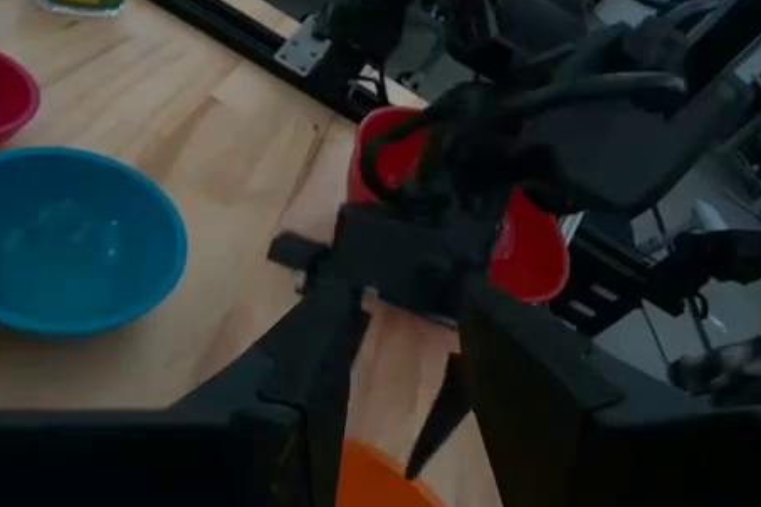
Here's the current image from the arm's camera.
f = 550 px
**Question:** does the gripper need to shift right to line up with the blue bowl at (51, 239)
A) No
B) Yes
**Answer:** A

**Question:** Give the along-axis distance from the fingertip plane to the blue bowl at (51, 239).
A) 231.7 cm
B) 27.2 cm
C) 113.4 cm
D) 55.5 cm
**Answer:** B

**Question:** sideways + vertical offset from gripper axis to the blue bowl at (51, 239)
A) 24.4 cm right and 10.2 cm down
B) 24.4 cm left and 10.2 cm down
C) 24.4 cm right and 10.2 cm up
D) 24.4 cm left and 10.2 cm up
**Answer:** B

